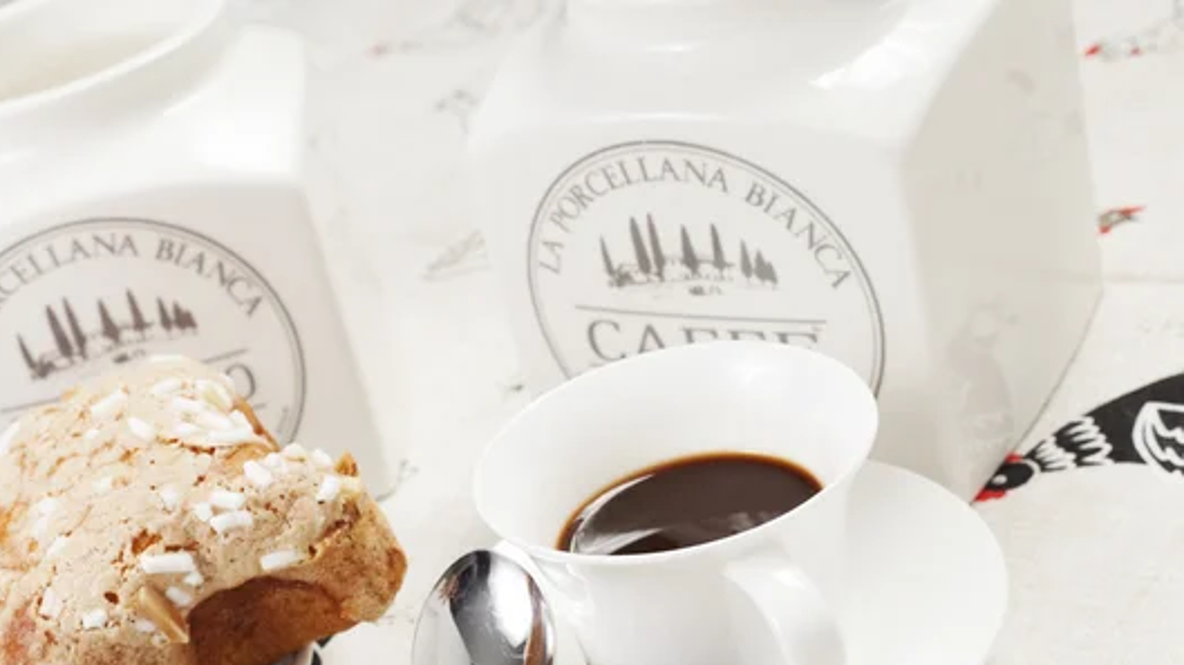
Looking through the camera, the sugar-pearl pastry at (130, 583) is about 48.4 cm away.
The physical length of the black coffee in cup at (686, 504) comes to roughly 5.4 cm.
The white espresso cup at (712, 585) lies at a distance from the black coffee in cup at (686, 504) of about 4.1 cm.
